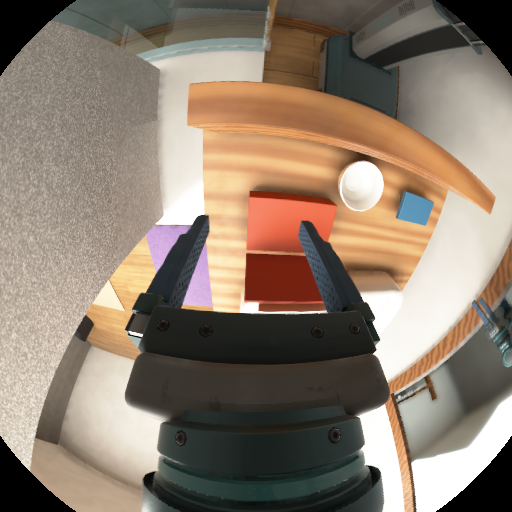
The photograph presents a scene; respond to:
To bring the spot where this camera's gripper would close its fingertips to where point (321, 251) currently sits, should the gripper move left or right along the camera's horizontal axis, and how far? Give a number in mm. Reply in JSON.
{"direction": "right", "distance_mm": 45}

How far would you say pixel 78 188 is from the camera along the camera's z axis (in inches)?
16.57

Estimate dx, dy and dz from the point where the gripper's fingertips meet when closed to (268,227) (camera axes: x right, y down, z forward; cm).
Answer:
(2.6, -3.0, 21.1)

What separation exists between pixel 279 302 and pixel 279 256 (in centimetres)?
11.3

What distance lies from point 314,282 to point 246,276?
133 millimetres

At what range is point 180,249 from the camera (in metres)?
0.11

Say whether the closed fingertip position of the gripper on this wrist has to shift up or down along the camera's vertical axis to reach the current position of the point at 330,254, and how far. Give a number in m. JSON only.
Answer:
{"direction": "down", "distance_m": 0.026}

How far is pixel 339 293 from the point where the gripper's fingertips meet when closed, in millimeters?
100

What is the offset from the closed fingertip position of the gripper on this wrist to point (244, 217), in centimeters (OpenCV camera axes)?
(-2.5, -5.9, 25.1)

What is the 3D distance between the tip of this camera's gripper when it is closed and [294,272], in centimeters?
22.7

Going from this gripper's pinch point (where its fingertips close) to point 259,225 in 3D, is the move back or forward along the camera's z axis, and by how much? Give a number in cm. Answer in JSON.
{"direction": "forward", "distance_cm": 20.8}

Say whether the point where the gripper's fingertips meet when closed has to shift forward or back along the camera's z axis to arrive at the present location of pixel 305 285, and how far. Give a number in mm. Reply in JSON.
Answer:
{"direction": "forward", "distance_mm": 182}

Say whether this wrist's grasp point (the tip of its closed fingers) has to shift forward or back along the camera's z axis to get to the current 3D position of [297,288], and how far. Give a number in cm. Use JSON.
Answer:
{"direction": "forward", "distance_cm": 17.6}

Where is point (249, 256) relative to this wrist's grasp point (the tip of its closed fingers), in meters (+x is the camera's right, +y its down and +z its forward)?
(-0.013, 0.028, 0.227)

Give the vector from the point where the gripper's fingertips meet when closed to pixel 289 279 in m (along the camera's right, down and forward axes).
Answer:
(0.065, 0.073, 0.190)

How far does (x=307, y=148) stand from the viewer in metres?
0.33

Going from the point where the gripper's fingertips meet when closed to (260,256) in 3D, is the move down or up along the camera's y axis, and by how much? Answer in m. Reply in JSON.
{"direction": "down", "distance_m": 0.028}

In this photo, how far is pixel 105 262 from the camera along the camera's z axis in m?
0.63

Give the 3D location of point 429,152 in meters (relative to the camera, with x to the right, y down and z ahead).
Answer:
(0.241, -0.144, 0.153)

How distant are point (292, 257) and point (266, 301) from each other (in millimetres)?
127
